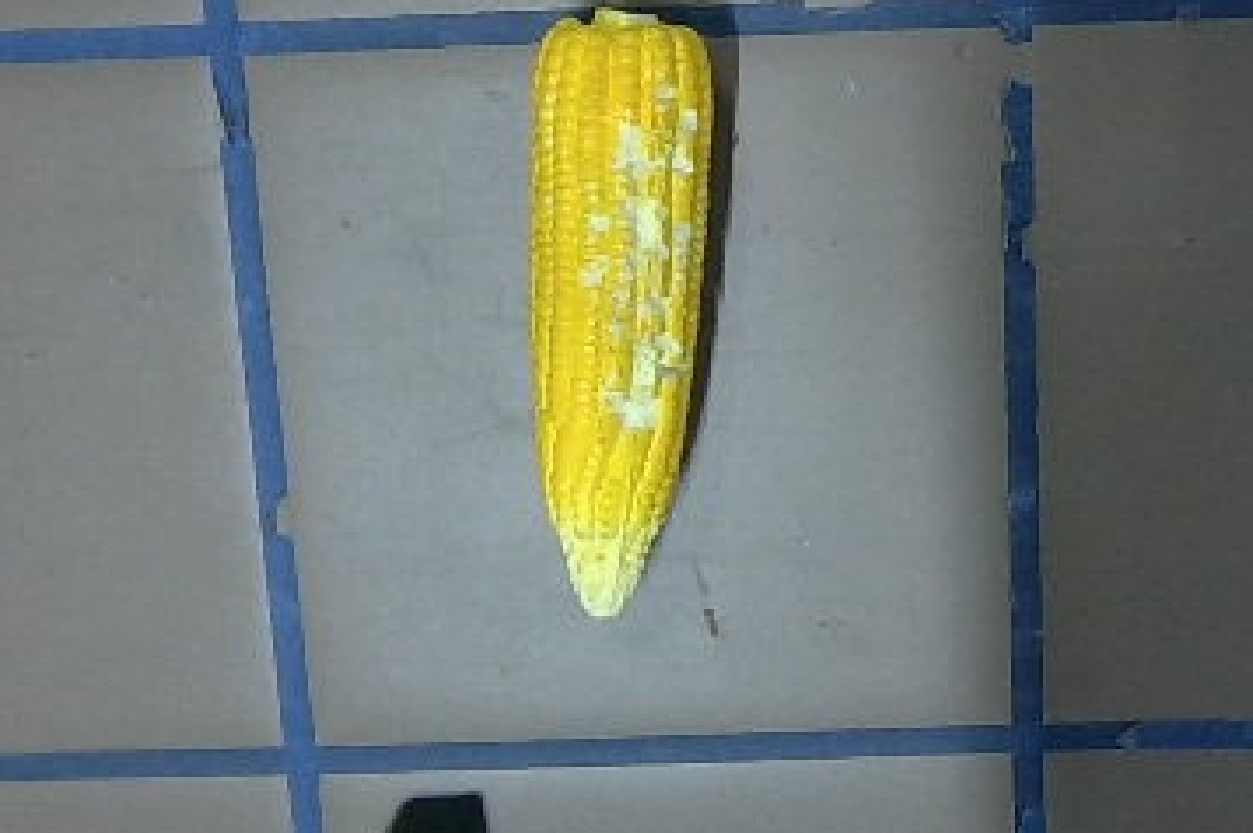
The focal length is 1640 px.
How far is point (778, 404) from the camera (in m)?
0.511
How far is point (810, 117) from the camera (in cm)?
49.2
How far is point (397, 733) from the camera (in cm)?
53.5
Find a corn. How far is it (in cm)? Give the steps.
Position in the image: (621, 82)
Edge pixels: (601, 614), (628, 16)
Apparent size = √((628 − 601)² + (614 − 16)²) = 599 px
Real size ≈ 17.8 cm
Distance from the camera = focal length × real size ÷ apparent size = 1640 × 17.8 ÷ 599 = 48.7 cm
